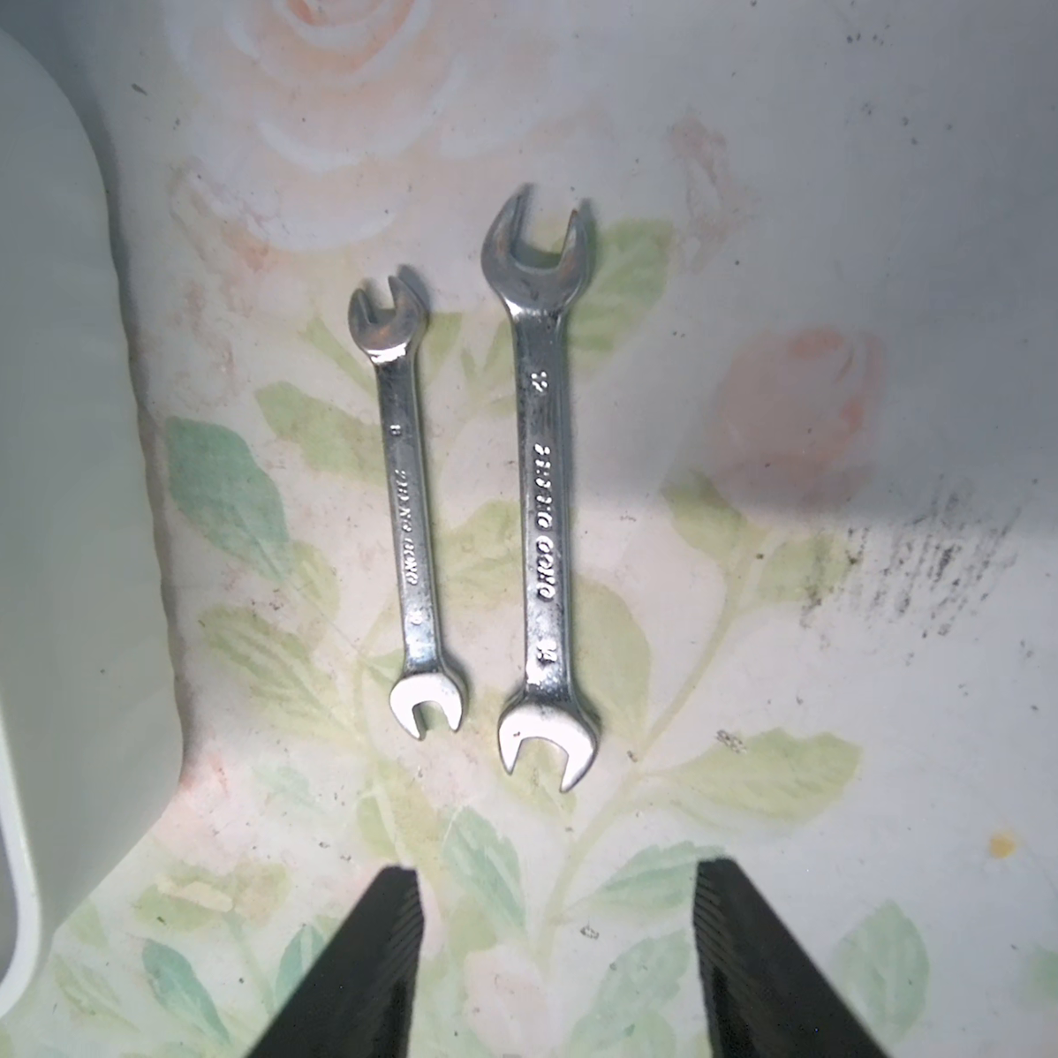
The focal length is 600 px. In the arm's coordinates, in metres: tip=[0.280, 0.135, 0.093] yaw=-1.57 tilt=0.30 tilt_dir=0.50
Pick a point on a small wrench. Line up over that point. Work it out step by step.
Small wrench: at (389, 338)
Going straight down, the gripper lands at: (580, 664)
Offset right in the image ≈ -0.052 m
Offset up in the image ≈ 0.086 m
Image right, in the arm's axes = (cos(yaw), sin(yaw)) = (cos(-1.57), sin(-1.57)) = (0.001, -1.000)
Image up, in the arm's axes = (-sin(yaw), cos(yaw)) = (1.000, 0.001)
Move = offset right · image right + offset up · image up = -0.052 · (0.001, -1.000) + 0.086 · (1.000, 0.001) = (0.086, 0.052) m
New position = tip + move = (0.280, 0.135) + (0.086, 0.052) = (0.366, 0.187) m
Distance to move = √(0.086² + 0.052²) = 0.100 m
Lined up before moving (within 0.02 m)? 0.100 ≥ 0.02, so no
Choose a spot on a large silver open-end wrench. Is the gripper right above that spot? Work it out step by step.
Large silver open-end wrench: at (547, 714)
Going straight down, the gripper lands at: (580, 664)
Offset right in the image ≈ -0.008 m
Offset up in the image ≈ -0.012 m
Image right, in the arm's axes = (cos(yaw), sin(yaw)) = (cos(-1.57), sin(-1.57)) = (0.001, -1.000)
Image up, in the arm's axes = (-sin(yaw), cos(yaw)) = (1.000, 0.001)
Move = offset right · image right + offset up · image up = -0.008 · (0.001, -1.000) + (-0.012) · (1.000, 0.001) = (-0.012, 0.008) m
New position = tip + move = (0.280, 0.135) + (-0.012, 0.008) = (0.268, 0.143) m
Distance to move = √((-0.012)² + 0.008²) = 0.014 m
Lined up (within 0.02 m)? 0.014 < 0.02, so yes
